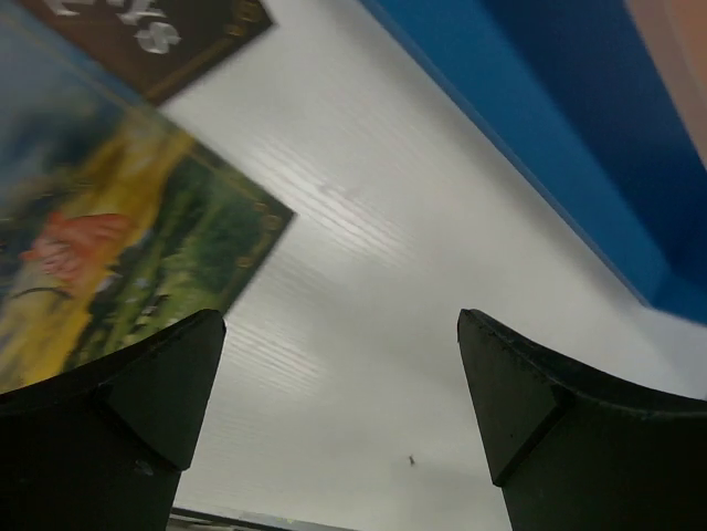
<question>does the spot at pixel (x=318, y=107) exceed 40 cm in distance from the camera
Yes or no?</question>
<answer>no</answer>
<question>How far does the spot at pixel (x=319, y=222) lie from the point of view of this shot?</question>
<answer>25.7 cm</answer>
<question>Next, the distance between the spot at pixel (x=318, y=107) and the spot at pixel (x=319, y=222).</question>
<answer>6.4 cm</answer>
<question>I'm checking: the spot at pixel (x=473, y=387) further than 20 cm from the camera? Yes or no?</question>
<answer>no</answer>
